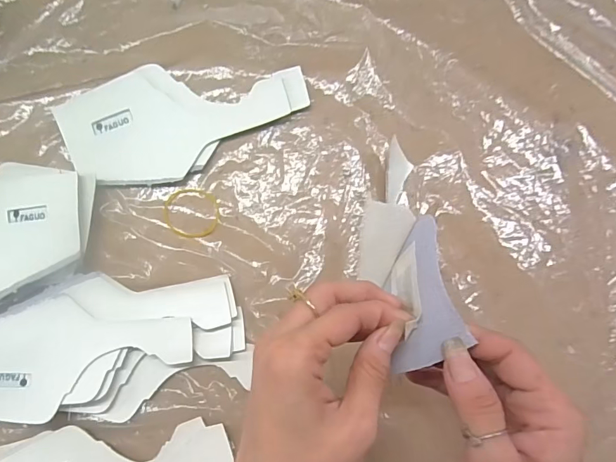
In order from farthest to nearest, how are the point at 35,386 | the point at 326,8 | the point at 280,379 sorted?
the point at 326,8 > the point at 35,386 > the point at 280,379

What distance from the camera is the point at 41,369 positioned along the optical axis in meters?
0.303

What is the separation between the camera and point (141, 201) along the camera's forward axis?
352 millimetres

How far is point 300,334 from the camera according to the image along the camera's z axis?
0.674ft

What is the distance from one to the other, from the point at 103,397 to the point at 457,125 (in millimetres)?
352

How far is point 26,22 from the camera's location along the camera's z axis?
0.365 m

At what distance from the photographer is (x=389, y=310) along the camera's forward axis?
0.760 ft

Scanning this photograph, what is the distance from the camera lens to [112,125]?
0.355 metres

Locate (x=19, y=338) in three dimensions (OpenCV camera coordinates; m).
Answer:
(-0.229, 0.084, 0.305)

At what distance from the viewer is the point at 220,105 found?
36.8 centimetres

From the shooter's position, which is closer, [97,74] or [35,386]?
[35,386]

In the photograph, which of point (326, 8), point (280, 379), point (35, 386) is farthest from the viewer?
point (326, 8)

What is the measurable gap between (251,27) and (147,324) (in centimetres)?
24.9

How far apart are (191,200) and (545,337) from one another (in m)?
0.294

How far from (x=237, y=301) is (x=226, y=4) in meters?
0.250

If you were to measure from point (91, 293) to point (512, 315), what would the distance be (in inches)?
12.86

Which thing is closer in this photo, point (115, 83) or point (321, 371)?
point (321, 371)

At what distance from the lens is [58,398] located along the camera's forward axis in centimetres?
29.7

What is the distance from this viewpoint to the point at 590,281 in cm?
36.0

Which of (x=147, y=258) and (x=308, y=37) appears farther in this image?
(x=308, y=37)

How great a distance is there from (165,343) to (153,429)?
7.5cm

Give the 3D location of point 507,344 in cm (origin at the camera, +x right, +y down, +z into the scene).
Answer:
(9.9, 5.9, 23.2)

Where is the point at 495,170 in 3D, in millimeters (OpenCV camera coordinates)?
(141, -43, 370)
